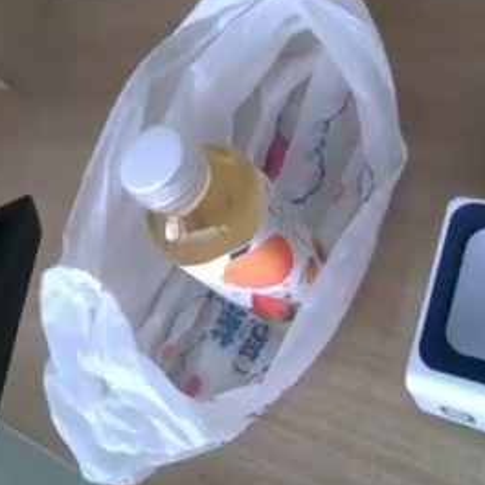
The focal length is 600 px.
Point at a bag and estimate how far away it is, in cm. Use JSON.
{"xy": [263, 79], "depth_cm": 48.6}
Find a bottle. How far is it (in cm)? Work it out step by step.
Position in the image: (226, 226)
Opposite edges: (180, 266), (262, 174)
Size in pixels = sqrt((262 - 180)**2 + (266 - 174)**2) = 123 px
True size ~ 6.4 cm
Depth = focal length * true size / size in pixels = 600 * 6.4 / 123 = 31.2 cm
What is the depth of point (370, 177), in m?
0.392
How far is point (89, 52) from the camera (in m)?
0.668
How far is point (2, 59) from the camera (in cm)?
69.4
